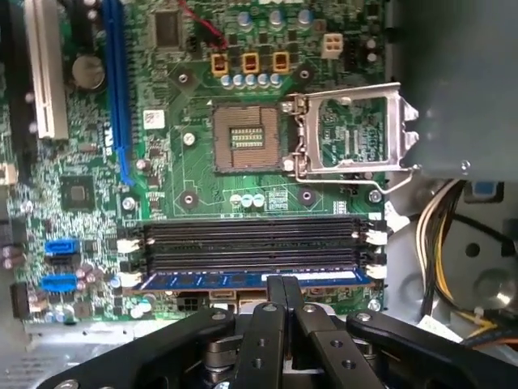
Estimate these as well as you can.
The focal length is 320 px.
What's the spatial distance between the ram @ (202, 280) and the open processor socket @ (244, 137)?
About 4 inches
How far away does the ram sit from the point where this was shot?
About 7 inches
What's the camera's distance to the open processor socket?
About 8 inches
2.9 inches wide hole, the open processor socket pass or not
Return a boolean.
True
